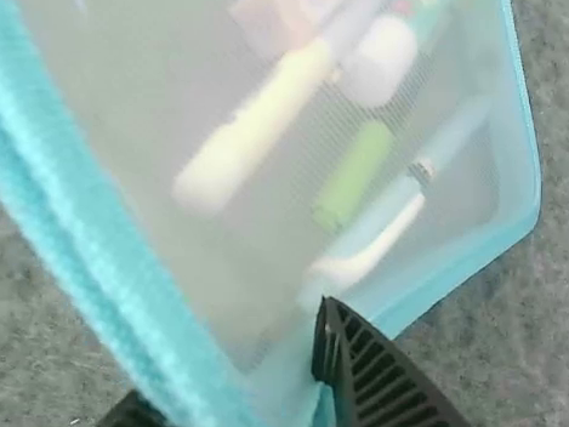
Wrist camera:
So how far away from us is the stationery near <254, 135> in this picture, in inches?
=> 7.3 inches, roughly.
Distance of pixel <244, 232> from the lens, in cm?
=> 18.1 centimetres.
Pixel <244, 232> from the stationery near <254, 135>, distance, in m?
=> About 0.032 metres apart.
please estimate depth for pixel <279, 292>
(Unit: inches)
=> 7.3 inches from the camera.
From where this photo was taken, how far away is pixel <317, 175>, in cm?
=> About 19.1 centimetres.
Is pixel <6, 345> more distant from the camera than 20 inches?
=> no
